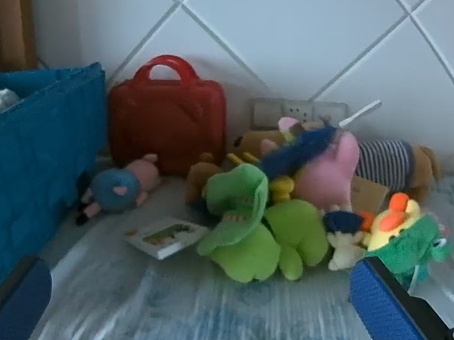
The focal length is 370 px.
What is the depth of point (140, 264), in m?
0.623
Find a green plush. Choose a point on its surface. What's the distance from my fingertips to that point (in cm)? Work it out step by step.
Where the fingertips would meet: pixel (205, 250), depth ≈ 12.9 cm
Green plush: pixel (256, 233), depth ≈ 54.6 cm
Ahead = object depth - fingertip depth = 54.6 - 12.9 = 41.7 cm
Right of the fingertips ≈ 8.2 cm
Down from the fingertips ≈ 9.2 cm
Straight-line distance = √(ahead² + right² + down²) = √(41.7² + 8.2² + 9.2²) = 43.5 cm
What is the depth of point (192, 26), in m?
0.891
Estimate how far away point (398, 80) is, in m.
0.844
